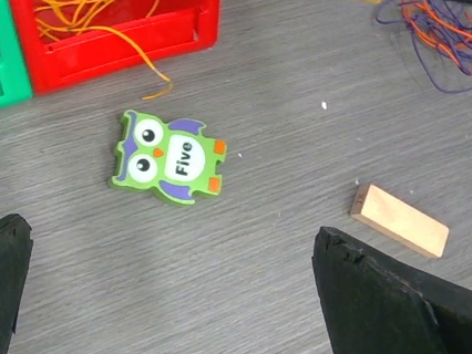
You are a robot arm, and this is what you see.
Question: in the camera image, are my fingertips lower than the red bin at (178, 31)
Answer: Yes.

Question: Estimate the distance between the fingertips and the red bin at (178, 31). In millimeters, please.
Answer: About 177mm.

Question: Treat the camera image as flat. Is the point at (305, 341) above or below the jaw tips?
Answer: Below.

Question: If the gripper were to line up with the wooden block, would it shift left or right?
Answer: Right.

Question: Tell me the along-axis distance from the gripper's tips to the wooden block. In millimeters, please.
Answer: About 120mm.

